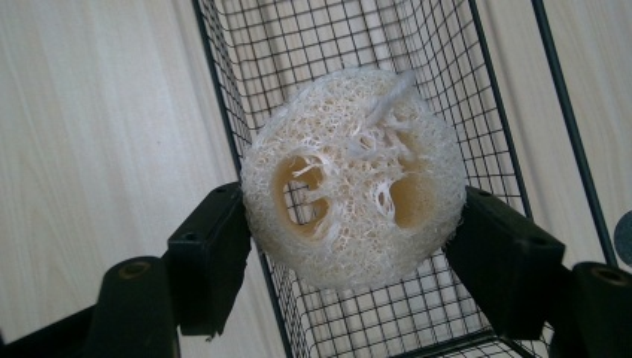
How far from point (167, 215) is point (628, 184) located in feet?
1.184

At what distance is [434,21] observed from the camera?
251 millimetres

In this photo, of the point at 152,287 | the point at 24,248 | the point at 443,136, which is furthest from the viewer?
the point at 24,248

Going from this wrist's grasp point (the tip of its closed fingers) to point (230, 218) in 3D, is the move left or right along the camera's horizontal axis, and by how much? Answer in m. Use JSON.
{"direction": "left", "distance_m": 0.030}

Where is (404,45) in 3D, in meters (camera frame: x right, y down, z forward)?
(0.070, -0.104, 0.252)

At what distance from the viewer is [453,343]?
253 millimetres

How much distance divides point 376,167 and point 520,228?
35 millimetres

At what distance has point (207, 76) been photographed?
248mm

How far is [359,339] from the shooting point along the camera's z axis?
25.0 centimetres

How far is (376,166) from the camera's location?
0.270 feet

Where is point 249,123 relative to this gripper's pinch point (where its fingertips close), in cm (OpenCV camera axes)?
(-5.9, -4.9, 13.6)

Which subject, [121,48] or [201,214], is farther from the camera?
[121,48]

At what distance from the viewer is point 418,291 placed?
251mm

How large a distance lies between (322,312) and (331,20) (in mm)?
226

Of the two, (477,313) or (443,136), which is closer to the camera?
(443,136)

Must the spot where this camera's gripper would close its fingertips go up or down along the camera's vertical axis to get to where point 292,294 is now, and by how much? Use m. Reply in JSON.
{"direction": "down", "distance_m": 0.082}

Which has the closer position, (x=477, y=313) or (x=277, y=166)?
(x=277, y=166)

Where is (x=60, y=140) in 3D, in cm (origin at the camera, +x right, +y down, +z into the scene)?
(-19.4, -2.9, 24.4)

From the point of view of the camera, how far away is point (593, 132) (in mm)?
255

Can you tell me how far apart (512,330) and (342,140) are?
0.189 feet

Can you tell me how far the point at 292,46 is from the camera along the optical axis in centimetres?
25.0

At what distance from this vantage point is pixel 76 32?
246mm

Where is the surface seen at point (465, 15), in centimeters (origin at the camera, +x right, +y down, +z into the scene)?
(11.9, -12.9, 25.4)

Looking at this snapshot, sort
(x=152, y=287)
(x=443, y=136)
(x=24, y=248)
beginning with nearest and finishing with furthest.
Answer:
(x=152, y=287) → (x=443, y=136) → (x=24, y=248)

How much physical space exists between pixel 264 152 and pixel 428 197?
0.044 m

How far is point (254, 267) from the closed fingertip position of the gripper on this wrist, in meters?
0.158

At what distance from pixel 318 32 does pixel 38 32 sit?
8.39 inches
